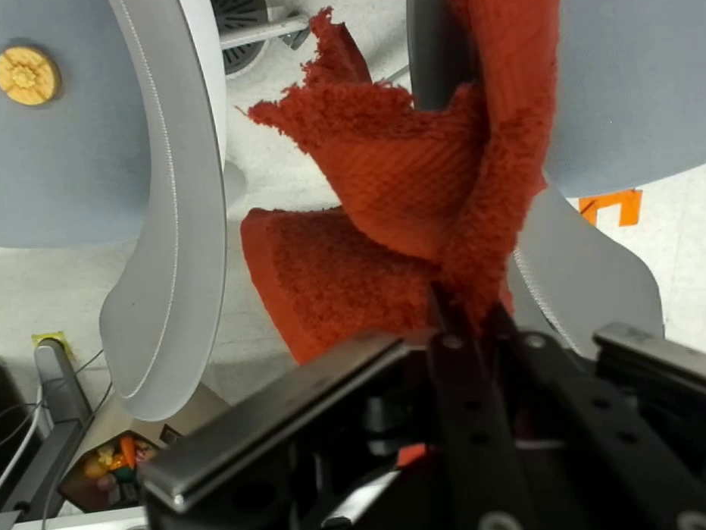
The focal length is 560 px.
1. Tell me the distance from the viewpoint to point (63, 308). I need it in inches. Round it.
56 in
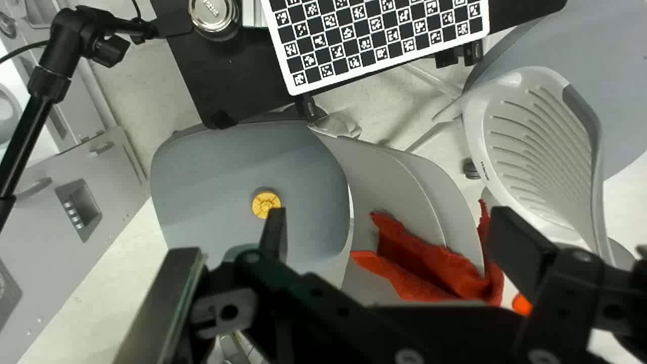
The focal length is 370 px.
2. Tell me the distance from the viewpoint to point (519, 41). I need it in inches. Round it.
33 in
